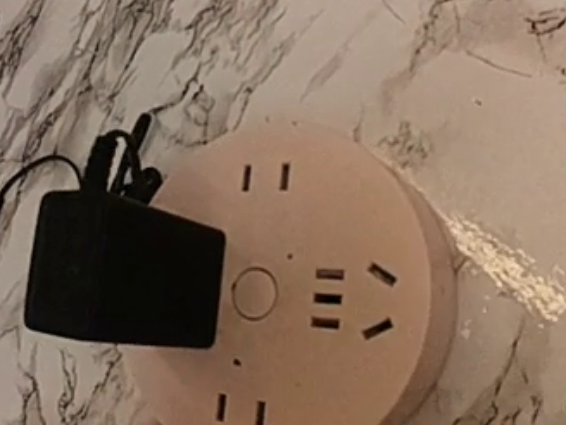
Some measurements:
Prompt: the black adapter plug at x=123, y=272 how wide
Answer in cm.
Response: 3.3 centimetres

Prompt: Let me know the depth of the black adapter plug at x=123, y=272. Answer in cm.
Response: 13.0 centimetres

